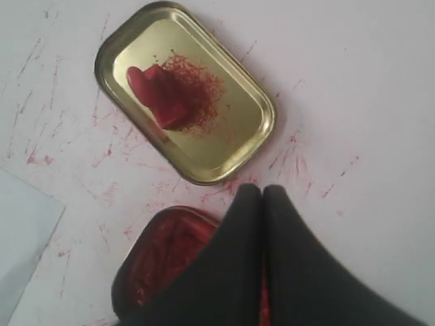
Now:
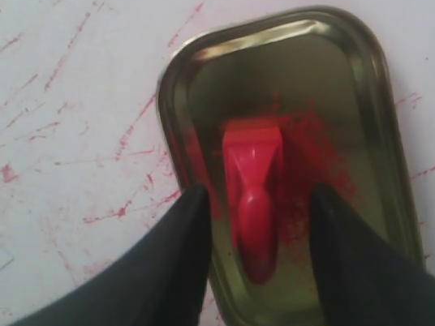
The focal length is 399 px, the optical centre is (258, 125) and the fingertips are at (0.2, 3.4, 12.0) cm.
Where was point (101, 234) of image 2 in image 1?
[104, 170]
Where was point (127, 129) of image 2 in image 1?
[94, 108]
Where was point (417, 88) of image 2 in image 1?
[218, 16]
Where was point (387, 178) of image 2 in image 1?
[228, 63]
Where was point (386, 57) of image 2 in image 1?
[191, 10]
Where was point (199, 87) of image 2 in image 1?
[116, 69]
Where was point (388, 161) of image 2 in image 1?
[223, 55]
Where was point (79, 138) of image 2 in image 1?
[74, 124]
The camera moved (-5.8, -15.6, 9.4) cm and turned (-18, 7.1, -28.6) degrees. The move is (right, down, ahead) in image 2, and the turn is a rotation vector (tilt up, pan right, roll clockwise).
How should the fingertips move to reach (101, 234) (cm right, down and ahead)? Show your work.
Same point in image 1: (104, 170)
Lens distortion: small
Without the rotation = (104, 170) rotated by (18, -7.1, 28.6) degrees = (67, -55)
Disparity in y = -55 - 234 = -289 px
Pixels from centre = -55 - 125 = -180 px
Depth = (focal length × move down - pixels from centre × move ahead) / disparity = (399 × (-15.6) - (-180) × 9.4) / (-289) = (-6224.4 - (-1692)) / (-289) = -4532.4 / (-289) = 15.7 cm
Right of the camera = (x - centre x) × depth / focal length = (101 - 258) × 15.7 / 399 = -6.2 cm
Down from the camera = (y - centre y) × depth / focal length = (234 - 125) × 15.7 / 399 = 4.3 cm
Offset = (right, down, depth) - fingertips = (-6.2, 4.3, 15.7) - (0.2, 3.4, 12.0) = (-6.4, 0.9, 3.7) cm
Between the fingers? no
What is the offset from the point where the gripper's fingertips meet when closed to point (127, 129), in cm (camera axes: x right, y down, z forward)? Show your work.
Same point in image 1: (94, 108)
Lens distortion: small
Without the rotation = (94, 108) rotated by (18, -7.1, 28.6) degrees = (81, -130)
Disparity in y = -130 - 129 = -259 px
Pixels from centre = -130 - 125 = -255 px
Depth = (focal length × move down - pixels from centre × move ahead) / disparity = (399 × (-15.6) - (-255) × 9.4) / (-259) = (-6224.4 - (-2397)) / (-259) = -3827.4 / (-259) = 14.8 cm
Right of the camera = (x - centre x) × depth / focal length = (127 - 258) × 14.8 / 399 = -4.9 cm
Down from the camera = (y - centre y) × depth / focal length = (129 - 125) × 14.8 / 399 = 0.1 cm
Offset = (right, down, depth) - fingertips = (-4.9, 0.1, 14.8) - (0.2, 3.4, 12.0) = (-5.1, -3.3, 2.8) cm
Between the fingers? no
